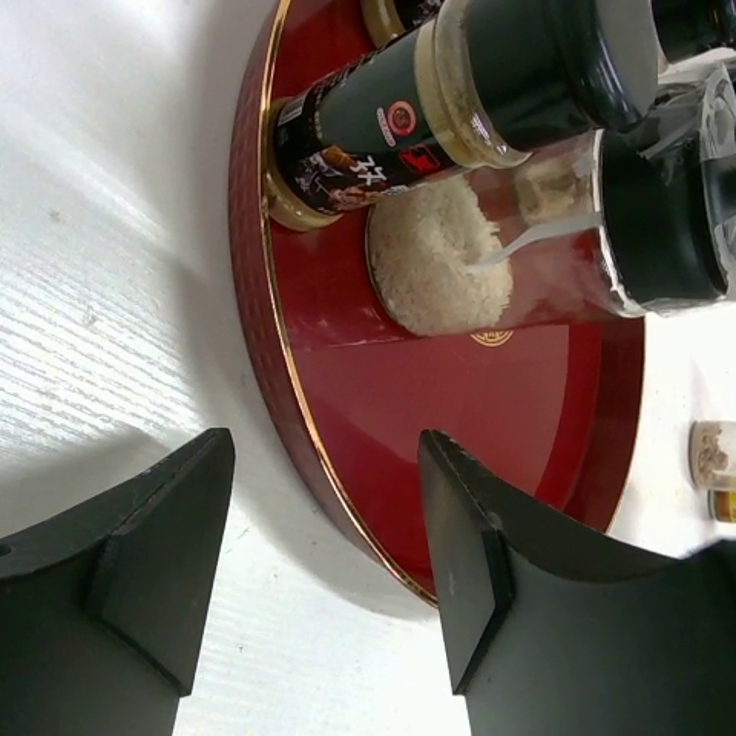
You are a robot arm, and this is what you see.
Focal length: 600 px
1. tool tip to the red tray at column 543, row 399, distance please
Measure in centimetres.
Estimated at 20.2 centimetres.
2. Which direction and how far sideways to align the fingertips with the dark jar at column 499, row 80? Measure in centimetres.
Roughly 3.7 centimetres to the right.
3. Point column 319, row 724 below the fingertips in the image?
Yes.
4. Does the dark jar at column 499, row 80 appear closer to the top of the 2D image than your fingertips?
Yes.
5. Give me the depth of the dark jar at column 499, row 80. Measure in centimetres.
12.2 centimetres.
